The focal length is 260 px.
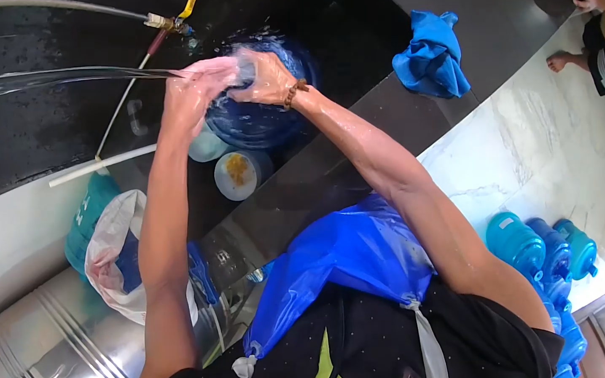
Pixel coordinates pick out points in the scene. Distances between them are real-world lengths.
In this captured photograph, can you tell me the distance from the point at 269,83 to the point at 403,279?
340 millimetres

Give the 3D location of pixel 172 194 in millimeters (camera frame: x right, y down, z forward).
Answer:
(-176, 6, 322)

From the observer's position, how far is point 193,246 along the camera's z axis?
0.618m

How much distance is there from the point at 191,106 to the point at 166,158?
0.076 meters

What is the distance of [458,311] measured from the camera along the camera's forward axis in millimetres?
161

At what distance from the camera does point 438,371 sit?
0.130 metres

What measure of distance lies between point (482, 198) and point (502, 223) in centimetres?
18.8

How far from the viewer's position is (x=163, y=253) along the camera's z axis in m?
0.317

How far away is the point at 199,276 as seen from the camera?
634 millimetres

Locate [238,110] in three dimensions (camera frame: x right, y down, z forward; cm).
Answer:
(-10.7, -13.4, 41.7)

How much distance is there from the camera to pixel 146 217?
0.317 meters

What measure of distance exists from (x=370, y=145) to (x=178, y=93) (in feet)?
0.866

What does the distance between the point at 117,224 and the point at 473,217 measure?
5.303 feet

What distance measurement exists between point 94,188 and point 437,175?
154.7 cm

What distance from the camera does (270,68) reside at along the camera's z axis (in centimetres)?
38.0

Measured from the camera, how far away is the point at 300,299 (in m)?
0.239

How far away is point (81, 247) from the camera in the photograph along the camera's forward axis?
2.088 feet

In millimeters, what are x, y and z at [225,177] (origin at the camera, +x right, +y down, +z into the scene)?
(-255, -39, 834)
